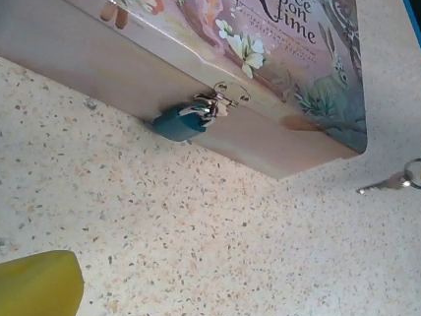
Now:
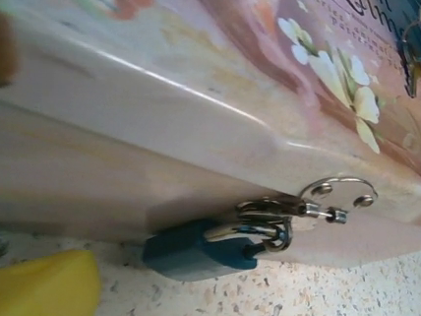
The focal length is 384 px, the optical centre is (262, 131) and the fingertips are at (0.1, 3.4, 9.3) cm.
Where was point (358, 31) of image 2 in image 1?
[268, 29]
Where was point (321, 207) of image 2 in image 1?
[225, 97]
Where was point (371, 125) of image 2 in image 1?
[252, 68]
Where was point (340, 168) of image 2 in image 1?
[229, 78]
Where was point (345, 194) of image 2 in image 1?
[234, 91]
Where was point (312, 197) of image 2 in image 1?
[219, 89]
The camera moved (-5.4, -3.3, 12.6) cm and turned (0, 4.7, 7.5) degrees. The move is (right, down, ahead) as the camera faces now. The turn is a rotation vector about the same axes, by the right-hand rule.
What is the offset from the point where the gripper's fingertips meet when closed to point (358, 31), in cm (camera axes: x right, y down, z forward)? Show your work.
Same point in image 1: (268, 29)
Lens distortion: small
With the camera's turn undone = (268, 29) rotated by (0, -4.7, -7.5) degrees = (223, 31)
Parallax in x = 223 − 358 = -135 px
Pixels from centre = 223 − 262 = -39 px
Depth = (focal length × move right − pixels from centre × move ahead) / parallax = (384 × (-5.4) − (-39) × 12.6) / (-135) = (-2073.6 − (-491.4)) / (-135) = -1582.2 / (-135) = 11.7 cm
Right of the camera = (x − centre x) × depth / focal length = (358 − 262) × 11.7 / 384 = 2.9 cm
Down from the camera = (y − centre y) × depth / focal length = (31 − 131) × 11.7 / 384 = -3.0 cm
From the fingertips = (right, down, depth) − fingertips = (2.9, -3.0, 11.7) − (0.1, 3.4, 9.3) = (2.8, -6.4, 2.4) cm
Between the fingers? no
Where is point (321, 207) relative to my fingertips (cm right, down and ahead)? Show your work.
Same point in image 1: (225, 97)
Lens distortion: small
With the camera's turn undone = (225, 97) rotated by (0, -4.7, -7.5) degrees = (189, 104)
Parallax in x = 189 − 321 = -132 px
Pixels from centre = 189 − 262 = -73 px
Depth = (focal length × move right − pixels from centre × move ahead) / parallax = (384 × (-5.4) − (-73) × 12.6) / (-132) = (-2073.6 − (-919.8)) / (-132) = -1153.8 / (-132) = 8.7 cm
Right of the camera = (x − centre x) × depth / focal length = (321 − 262) × 8.7 / 384 = 1.3 cm
Down from the camera = (y − centre y) × depth / focal length = (207 − 131) × 8.7 / 384 = 1.7 cm
From the fingertips = (right, down, depth) − fingertips = (1.3, 1.7, 8.7) − (0.1, 3.4, 9.3) = (1.2, -1.7, -0.6) cm
Between the fingers? maybe
